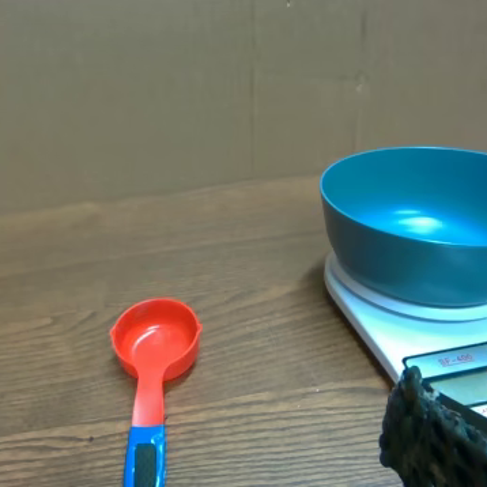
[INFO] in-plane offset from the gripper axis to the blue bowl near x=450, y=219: right by 235mm, then down by 78mm
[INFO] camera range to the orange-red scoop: 346mm
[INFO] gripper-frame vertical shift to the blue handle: down by 148mm
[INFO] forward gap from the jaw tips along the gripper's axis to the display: 133mm
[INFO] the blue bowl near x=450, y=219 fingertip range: 376mm
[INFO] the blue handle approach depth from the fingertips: 107mm
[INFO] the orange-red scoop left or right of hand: left
